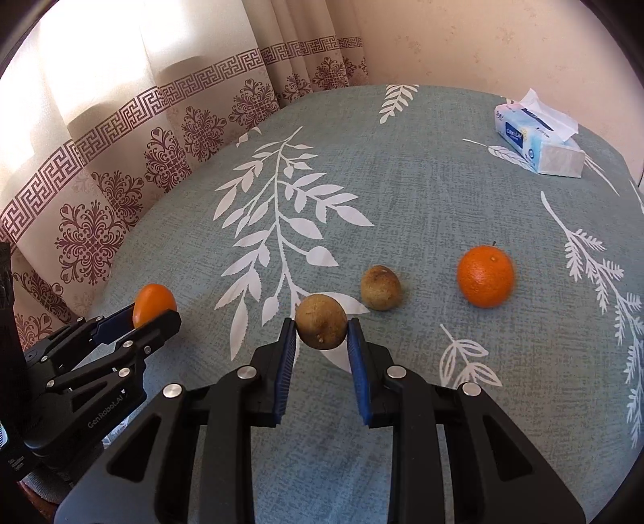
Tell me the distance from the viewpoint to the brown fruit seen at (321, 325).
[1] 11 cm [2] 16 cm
1
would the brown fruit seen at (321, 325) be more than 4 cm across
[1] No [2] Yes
1
